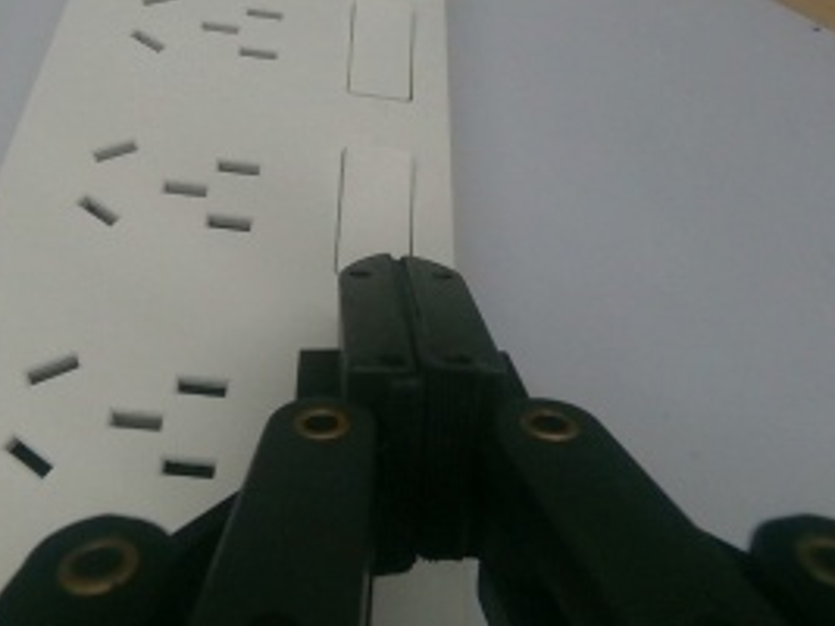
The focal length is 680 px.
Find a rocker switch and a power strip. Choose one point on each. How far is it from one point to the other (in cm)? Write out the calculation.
Rocker switch: pixel (376, 195), depth: about 13.0 cm
Power strip: pixel (176, 211), depth: about 12.3 cm
Difference across the image: about 3.7 cm
Depth difference = 13.0 - 12.3 = 0.7 cm
Straight-line distance = sqrt(difference across the image^2 + depth difference^2) = sqrt(3.7^2 + 0.7^2) = 3.8 cm
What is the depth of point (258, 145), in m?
0.133
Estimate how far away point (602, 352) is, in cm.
14.5
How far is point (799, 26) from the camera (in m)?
0.209
